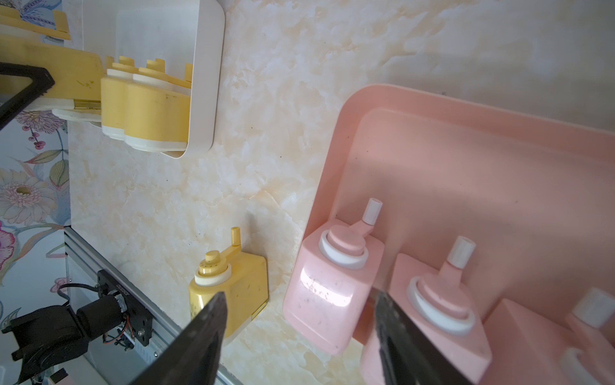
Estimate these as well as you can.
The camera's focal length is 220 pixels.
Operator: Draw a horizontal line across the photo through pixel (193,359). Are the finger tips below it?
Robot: no
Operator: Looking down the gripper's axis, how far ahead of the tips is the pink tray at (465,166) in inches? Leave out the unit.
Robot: 3.6
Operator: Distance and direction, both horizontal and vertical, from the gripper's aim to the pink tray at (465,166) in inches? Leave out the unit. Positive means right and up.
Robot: [4.9, 1.0]
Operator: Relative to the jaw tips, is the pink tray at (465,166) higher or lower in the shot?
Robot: higher
